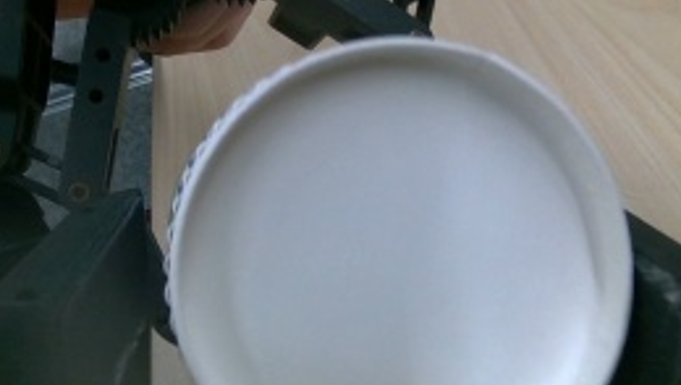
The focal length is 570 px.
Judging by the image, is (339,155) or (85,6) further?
(85,6)

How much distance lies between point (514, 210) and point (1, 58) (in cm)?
11.4

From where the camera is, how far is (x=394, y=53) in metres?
0.065

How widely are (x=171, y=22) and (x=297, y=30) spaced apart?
0.041 meters

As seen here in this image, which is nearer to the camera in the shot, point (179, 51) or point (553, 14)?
point (179, 51)

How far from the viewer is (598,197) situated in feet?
0.229

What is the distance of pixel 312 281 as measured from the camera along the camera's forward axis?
80 millimetres

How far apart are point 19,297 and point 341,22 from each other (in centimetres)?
11.6

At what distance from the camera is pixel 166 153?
275 millimetres

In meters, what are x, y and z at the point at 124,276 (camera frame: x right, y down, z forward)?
(-0.031, 0.012, 0.078)

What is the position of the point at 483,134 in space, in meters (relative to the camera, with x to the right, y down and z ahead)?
(0.017, -0.007, 0.069)

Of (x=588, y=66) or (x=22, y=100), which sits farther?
(x=588, y=66)

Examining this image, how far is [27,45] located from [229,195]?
85 millimetres

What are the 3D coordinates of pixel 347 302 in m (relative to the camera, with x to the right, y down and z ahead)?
(0.001, 0.015, 0.078)

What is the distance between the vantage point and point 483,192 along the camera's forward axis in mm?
74

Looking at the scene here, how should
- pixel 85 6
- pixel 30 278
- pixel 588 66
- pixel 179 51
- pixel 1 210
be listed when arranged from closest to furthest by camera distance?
pixel 30 278 < pixel 85 6 < pixel 179 51 < pixel 588 66 < pixel 1 210

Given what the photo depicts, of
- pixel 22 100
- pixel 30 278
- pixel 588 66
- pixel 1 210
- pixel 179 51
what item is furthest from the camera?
pixel 1 210

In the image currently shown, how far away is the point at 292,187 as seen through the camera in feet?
0.254

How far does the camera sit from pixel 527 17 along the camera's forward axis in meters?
0.285

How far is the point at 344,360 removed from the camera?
8.0 centimetres

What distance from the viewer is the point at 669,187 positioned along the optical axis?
0.730 feet

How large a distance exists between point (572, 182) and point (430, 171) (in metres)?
0.017

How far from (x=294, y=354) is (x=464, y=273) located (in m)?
0.026
